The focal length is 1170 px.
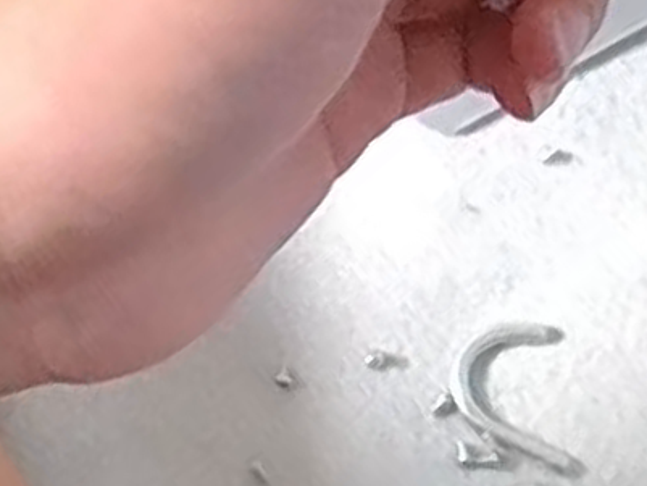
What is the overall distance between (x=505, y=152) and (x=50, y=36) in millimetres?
255

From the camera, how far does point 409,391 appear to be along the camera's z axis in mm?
354

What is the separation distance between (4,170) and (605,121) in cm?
27.3

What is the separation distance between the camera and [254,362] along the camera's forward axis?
35.5 centimetres

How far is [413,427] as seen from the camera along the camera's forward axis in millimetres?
351

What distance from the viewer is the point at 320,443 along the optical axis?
1.146 feet

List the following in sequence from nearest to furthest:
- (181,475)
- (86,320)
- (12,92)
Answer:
(12,92), (86,320), (181,475)

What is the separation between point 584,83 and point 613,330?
0.084m

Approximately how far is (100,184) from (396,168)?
0.232m

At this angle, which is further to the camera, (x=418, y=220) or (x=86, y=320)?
(x=418, y=220)

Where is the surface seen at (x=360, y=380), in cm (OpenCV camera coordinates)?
(1.1, 4.1, 35.5)

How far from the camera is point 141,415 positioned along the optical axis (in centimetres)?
34.8

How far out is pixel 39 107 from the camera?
145 mm

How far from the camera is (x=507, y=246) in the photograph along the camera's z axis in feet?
1.214

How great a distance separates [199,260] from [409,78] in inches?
2.25

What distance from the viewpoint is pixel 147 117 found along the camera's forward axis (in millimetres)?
145

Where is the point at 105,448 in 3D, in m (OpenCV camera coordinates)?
(-0.063, 0.059, 0.344)

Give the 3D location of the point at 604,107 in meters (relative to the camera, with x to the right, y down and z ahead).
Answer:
(0.092, -0.045, 0.385)

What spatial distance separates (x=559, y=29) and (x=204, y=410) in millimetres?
203

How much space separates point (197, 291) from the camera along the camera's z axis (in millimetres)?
182

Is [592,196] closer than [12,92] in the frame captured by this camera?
No

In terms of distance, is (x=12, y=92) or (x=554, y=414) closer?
(x=12, y=92)

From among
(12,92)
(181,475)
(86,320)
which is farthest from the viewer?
(181,475)
